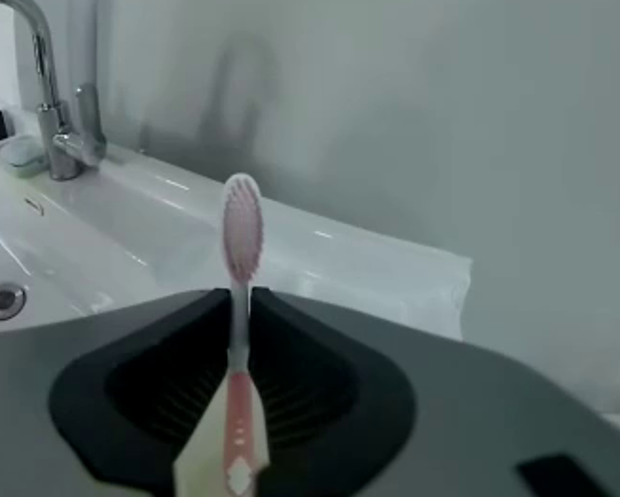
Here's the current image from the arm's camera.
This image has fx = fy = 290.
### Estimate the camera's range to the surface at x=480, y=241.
Looks like 41 cm.

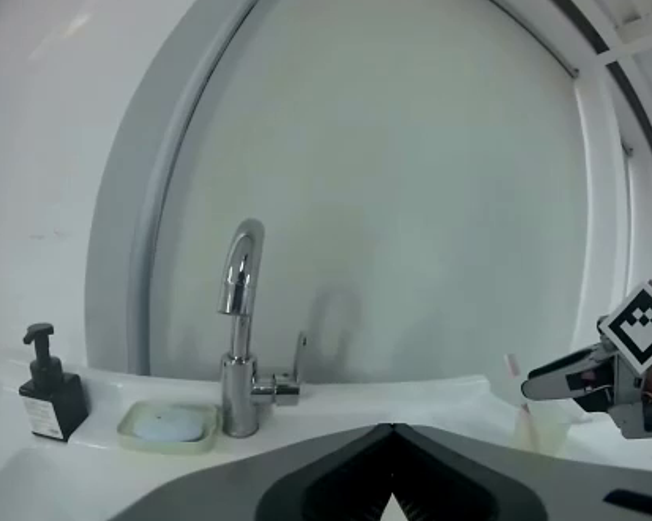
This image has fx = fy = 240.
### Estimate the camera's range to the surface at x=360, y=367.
Looks like 52 cm.

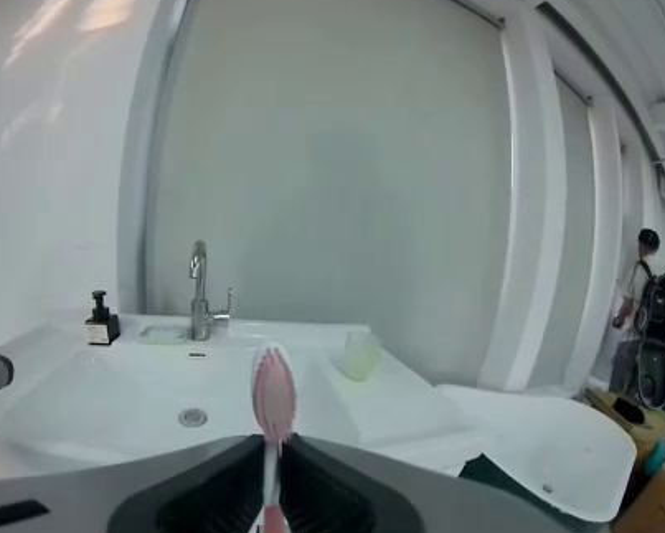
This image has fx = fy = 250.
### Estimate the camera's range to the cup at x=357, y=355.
Looks like 52 cm.

